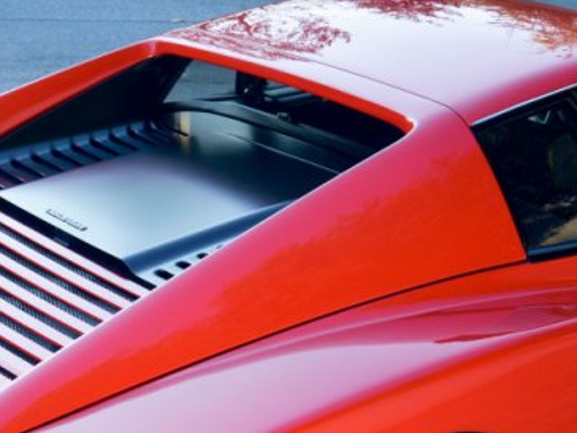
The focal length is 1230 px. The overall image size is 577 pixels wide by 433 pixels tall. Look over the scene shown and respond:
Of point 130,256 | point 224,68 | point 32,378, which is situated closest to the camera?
point 32,378

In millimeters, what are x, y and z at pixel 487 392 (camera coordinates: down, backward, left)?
(350, -2424, -396)

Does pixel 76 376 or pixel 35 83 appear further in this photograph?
pixel 35 83

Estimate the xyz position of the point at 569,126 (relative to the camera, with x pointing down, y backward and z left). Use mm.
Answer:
(-211, -2913, -662)

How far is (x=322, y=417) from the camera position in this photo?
2.17 meters

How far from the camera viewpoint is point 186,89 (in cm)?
342

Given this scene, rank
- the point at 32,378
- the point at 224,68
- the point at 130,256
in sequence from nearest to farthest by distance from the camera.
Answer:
the point at 32,378
the point at 130,256
the point at 224,68

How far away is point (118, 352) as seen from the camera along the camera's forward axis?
2273 millimetres

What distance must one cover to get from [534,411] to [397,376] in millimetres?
401

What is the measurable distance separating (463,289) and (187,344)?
0.64 meters

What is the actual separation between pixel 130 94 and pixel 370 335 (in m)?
1.31

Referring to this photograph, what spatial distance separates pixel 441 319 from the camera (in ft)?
8.23

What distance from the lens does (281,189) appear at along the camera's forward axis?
2879mm

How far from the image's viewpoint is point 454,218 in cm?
264

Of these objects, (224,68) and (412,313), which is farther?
(224,68)

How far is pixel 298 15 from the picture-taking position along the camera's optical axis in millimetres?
3470

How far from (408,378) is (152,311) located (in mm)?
498

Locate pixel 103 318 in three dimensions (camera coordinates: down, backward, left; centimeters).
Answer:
(20, -247, 37)

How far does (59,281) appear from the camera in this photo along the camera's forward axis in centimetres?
262

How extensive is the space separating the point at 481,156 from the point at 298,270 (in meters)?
0.54

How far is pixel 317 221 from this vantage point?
2.52m

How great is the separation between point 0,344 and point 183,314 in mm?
371
